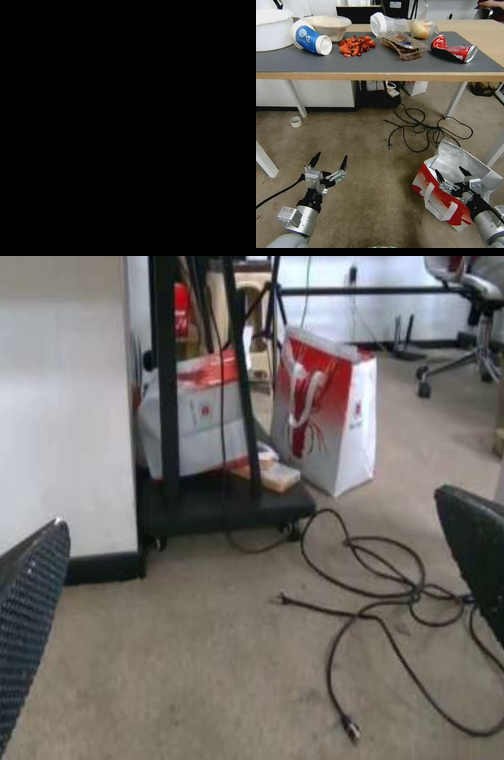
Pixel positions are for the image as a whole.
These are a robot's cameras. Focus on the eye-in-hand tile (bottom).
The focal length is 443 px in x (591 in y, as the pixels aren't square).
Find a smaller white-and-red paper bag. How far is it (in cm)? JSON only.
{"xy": [332, 412], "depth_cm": 120.1}
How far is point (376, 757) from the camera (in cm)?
60.4
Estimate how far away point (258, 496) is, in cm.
105.5
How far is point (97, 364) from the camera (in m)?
0.801
